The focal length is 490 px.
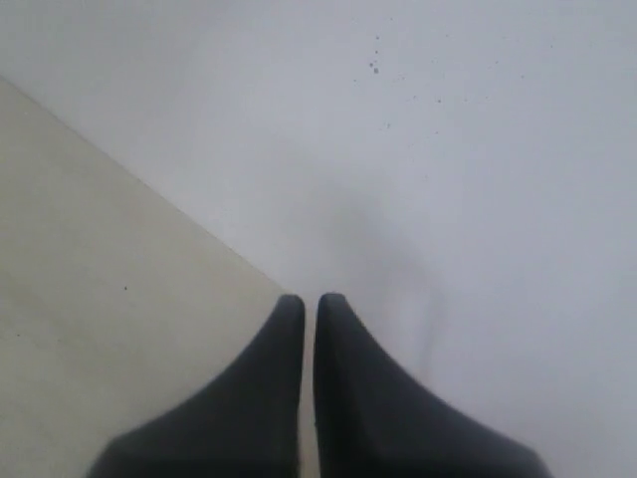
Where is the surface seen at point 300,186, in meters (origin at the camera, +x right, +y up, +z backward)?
(-0.022, 0.041, -0.661)

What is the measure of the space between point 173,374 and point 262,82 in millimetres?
353

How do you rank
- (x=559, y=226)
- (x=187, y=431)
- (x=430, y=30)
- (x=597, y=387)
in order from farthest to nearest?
(x=597, y=387), (x=559, y=226), (x=430, y=30), (x=187, y=431)

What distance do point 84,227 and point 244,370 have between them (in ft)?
1.616

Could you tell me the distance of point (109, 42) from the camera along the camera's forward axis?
0.589 metres

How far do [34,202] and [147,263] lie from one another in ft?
0.415

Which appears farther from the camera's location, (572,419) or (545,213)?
(572,419)

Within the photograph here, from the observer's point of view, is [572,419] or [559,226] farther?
[572,419]

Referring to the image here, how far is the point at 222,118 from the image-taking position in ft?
2.042

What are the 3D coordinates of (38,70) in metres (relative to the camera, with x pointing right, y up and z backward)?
(-0.339, 0.179, -0.604)

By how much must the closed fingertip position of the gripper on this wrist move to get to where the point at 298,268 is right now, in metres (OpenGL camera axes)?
(-0.029, -0.044, -0.596)

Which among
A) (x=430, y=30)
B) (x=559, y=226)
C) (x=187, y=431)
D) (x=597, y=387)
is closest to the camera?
(x=187, y=431)

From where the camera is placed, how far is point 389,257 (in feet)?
2.304

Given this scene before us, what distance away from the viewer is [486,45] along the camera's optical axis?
1.872 feet

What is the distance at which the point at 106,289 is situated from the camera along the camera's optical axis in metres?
0.464

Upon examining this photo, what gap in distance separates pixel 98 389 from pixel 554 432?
30.46 inches

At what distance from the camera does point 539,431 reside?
2.759 ft

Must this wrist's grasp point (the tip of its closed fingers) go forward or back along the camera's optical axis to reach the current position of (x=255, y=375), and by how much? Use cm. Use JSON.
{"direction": "back", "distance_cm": 4.2}

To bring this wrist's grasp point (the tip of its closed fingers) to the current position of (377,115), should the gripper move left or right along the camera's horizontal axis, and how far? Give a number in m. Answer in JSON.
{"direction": "right", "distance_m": 0.075}

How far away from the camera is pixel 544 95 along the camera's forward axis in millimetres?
591

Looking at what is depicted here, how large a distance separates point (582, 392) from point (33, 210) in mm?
828

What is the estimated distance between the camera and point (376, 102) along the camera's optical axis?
1.993ft

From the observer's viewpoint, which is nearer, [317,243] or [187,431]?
[187,431]

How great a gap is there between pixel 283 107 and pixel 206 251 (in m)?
0.218

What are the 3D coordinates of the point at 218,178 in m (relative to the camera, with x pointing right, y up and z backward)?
(-0.132, 0.051, -0.658)

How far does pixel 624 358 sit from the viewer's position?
0.769 metres

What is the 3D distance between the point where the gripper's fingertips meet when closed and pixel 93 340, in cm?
34.5
